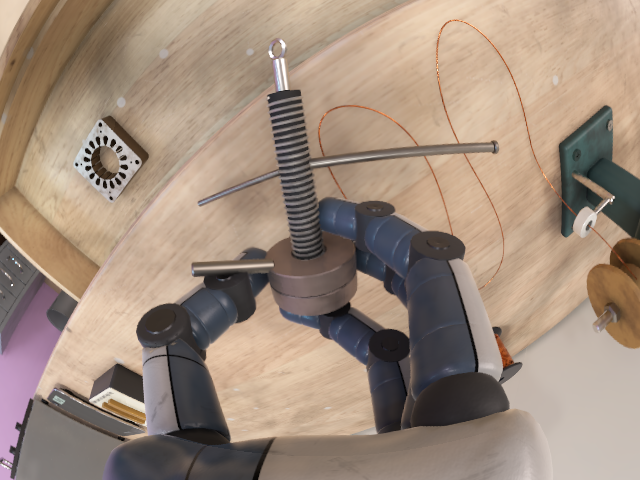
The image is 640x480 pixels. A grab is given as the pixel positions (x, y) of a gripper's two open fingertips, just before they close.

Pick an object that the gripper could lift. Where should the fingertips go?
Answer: [[91, 187], [113, 159]]

